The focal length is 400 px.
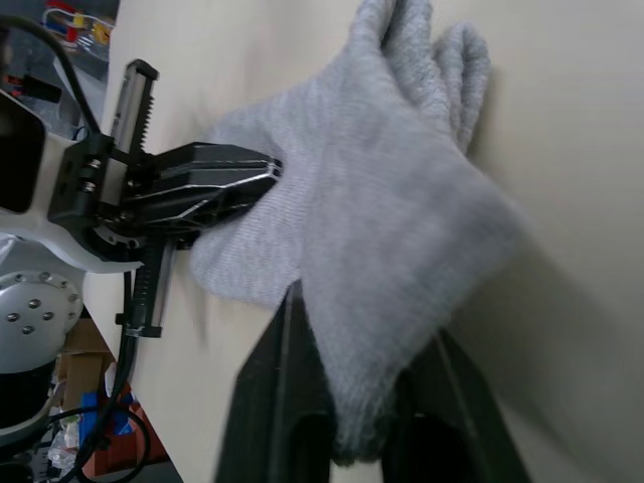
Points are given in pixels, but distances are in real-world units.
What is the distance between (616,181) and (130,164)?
6.80 inches

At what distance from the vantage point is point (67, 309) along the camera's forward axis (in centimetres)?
26.7

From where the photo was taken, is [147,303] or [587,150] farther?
[147,303]

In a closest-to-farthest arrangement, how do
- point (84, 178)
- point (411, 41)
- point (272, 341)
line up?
point (272, 341)
point (411, 41)
point (84, 178)

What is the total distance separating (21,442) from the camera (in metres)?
0.28

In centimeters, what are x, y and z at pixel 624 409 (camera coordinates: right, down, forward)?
(5.1, 2.9, 6.7)

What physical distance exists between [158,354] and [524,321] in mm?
236

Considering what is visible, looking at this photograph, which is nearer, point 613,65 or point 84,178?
point 613,65

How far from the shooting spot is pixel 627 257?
0.07 meters

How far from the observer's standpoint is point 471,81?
8.8 centimetres

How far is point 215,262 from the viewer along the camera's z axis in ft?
0.51

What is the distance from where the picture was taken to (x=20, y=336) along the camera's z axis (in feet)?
0.81

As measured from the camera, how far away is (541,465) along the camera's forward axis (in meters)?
0.08

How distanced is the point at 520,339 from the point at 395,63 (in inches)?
2.55

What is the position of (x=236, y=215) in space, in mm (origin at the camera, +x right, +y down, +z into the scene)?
(-32, -8, 151)

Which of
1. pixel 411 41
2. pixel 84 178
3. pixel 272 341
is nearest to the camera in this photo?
pixel 272 341

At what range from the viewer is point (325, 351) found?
0.06 m

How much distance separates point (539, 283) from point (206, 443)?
7.05 inches

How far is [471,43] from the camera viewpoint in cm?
8.8

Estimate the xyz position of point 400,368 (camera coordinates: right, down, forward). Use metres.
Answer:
(0.012, 0.021, 0.062)

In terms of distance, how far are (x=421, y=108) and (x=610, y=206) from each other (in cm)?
4.0
